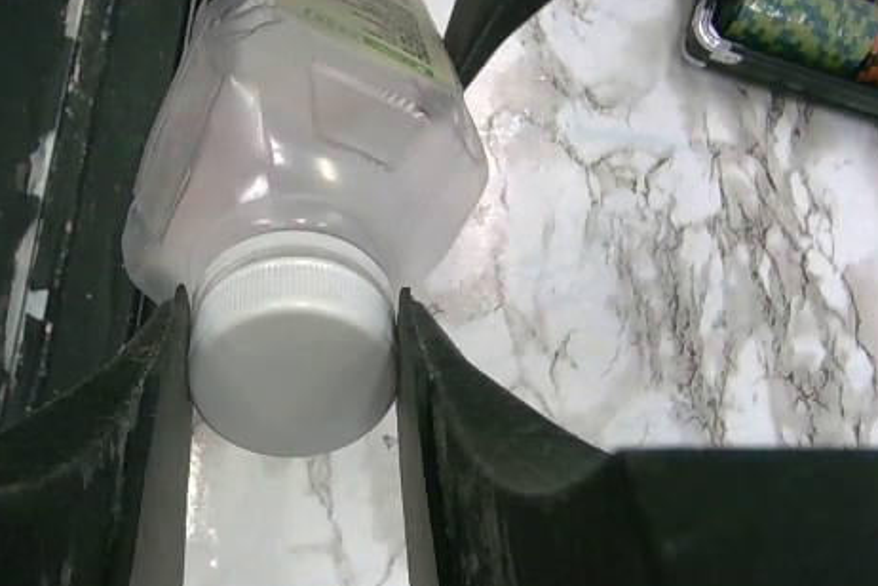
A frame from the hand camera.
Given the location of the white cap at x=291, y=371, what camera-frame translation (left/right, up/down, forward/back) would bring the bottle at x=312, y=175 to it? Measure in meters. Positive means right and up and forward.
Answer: (-0.003, -0.036, -0.020)
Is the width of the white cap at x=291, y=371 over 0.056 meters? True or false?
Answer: False
